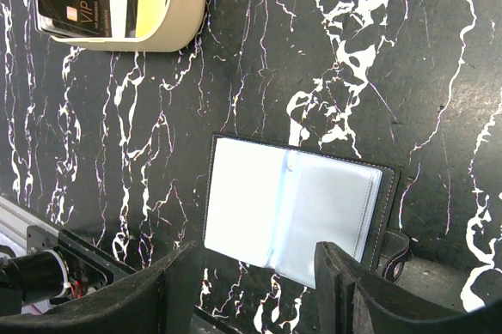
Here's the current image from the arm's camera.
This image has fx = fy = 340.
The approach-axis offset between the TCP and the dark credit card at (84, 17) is 277 mm.
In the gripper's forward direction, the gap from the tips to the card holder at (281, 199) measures 90 mm.
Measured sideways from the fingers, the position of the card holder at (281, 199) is 14 mm right.
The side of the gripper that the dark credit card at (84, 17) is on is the left.
